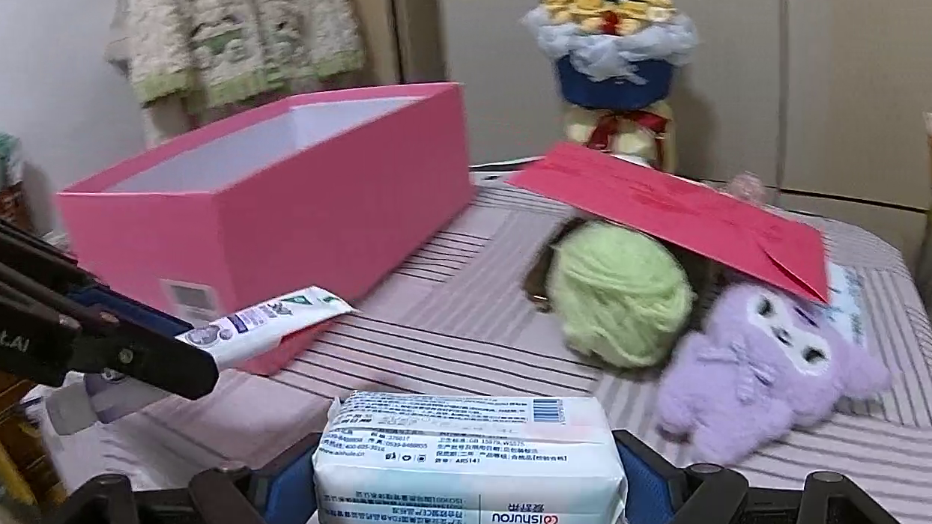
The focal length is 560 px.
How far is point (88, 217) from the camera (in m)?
0.299
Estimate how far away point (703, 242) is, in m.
0.259
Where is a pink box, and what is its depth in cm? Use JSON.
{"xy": [321, 188], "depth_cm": 31.0}
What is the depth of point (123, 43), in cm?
122.8
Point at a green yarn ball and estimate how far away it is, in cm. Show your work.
Position in the image: (620, 296)
Endpoints: (593, 355), (640, 233)
Span in the image = √((640 - 593)² + (355 - 233)²) = 131 px
Real span ≈ 6.3 cm
Distance from the camera = focal length × real span / span in the image = 560 × 6.3 / 131 = 26.9 cm
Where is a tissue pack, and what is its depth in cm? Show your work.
Position in the image: (495, 468)
Endpoints: (313, 463), (622, 471)
Span in the image = √((622 - 313)² + (471 - 463)²) = 309 px
Real span ≈ 7.1 cm
Distance from the camera = focal length × real span / span in the image = 560 × 7.1 / 309 = 12.9 cm
